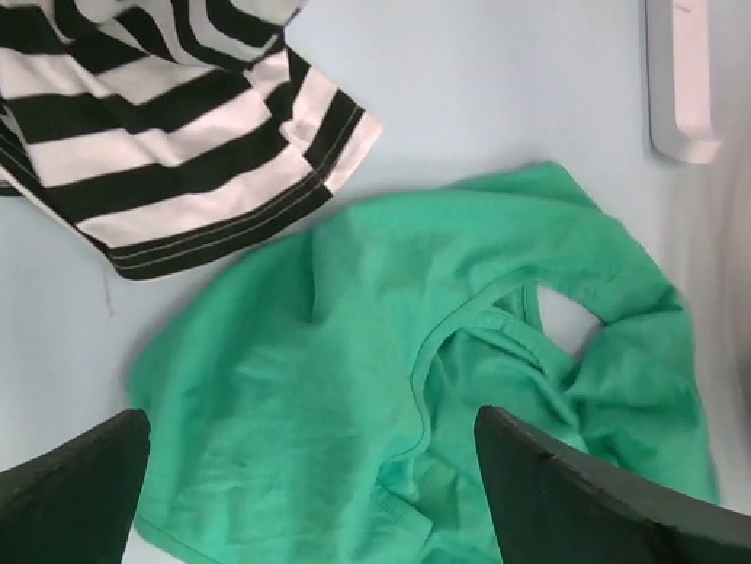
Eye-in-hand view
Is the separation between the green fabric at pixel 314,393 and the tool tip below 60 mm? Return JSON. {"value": false}
